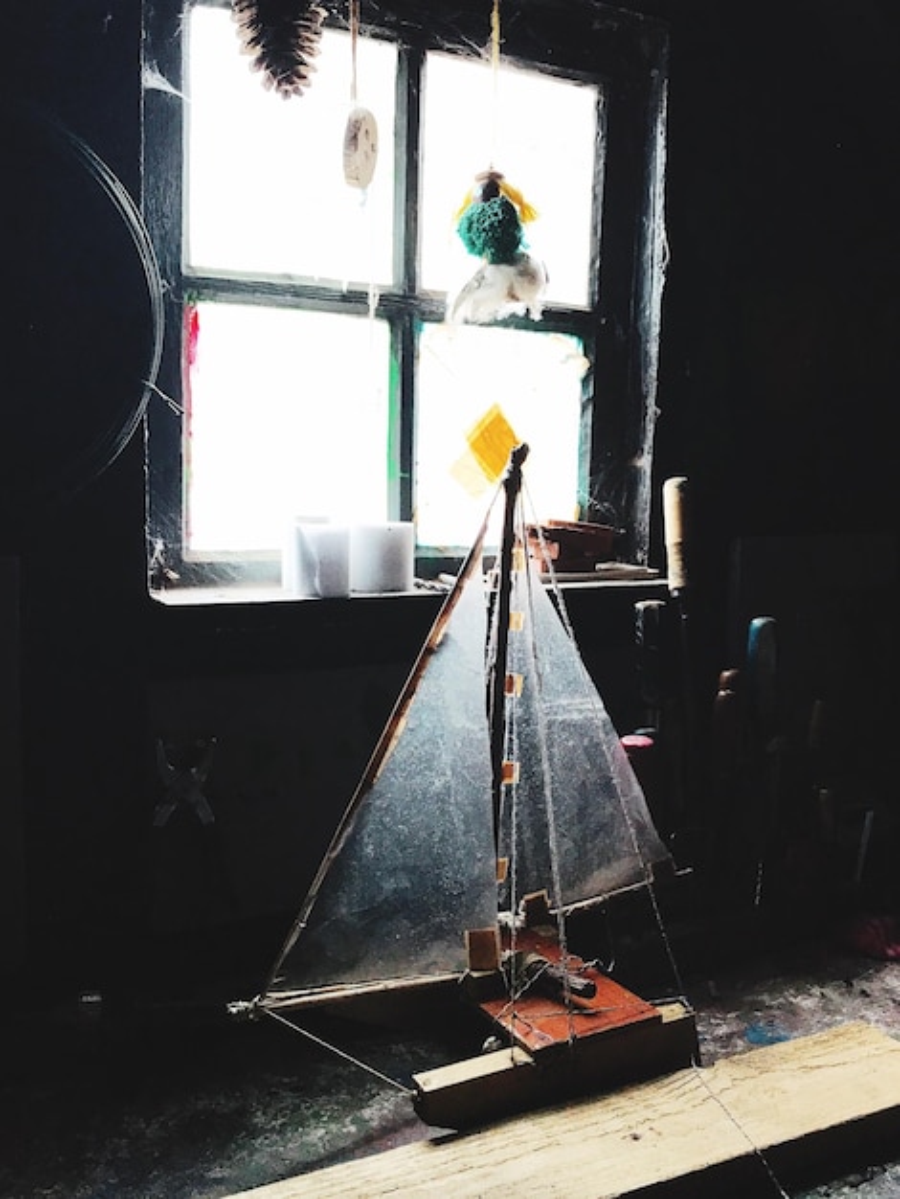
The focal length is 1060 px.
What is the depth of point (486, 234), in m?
2.152
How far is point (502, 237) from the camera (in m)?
2.219
